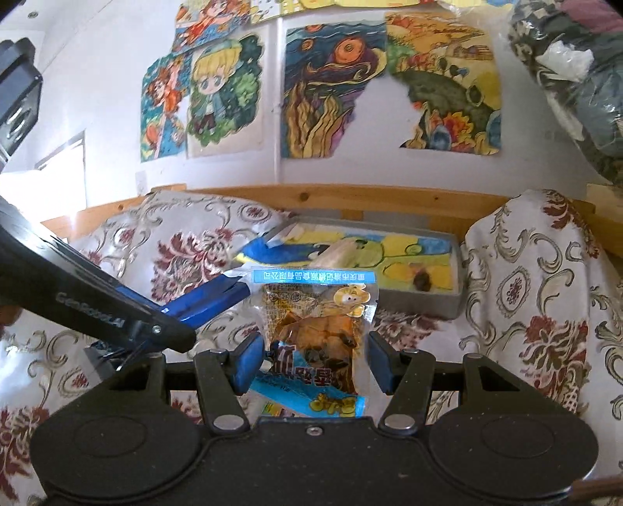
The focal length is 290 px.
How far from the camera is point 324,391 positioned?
125mm

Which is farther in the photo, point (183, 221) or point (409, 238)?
point (409, 238)

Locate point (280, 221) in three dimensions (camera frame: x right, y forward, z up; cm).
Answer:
(-7.5, 61.4, 9.9)

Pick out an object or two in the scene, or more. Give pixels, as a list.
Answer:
- clear snack packet (315,331)

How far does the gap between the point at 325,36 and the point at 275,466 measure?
0.790 meters

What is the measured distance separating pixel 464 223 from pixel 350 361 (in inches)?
20.26

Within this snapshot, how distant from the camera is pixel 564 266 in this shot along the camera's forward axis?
0.255 meters

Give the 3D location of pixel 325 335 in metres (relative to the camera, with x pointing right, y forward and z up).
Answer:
(0.005, 0.136, -0.032)

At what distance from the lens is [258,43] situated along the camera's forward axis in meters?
0.599

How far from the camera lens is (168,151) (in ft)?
2.588

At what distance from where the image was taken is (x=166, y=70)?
70.3 cm

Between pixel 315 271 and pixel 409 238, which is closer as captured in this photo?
pixel 315 271

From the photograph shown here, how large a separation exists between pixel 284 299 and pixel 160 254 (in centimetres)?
39.7

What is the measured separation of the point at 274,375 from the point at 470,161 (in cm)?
62.7

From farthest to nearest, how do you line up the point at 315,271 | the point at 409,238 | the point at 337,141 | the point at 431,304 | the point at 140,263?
the point at 337,141 → the point at 409,238 → the point at 140,263 → the point at 431,304 → the point at 315,271

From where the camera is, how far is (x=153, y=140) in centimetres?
79.6

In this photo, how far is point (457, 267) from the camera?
0.429 metres

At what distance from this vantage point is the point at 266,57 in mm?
609
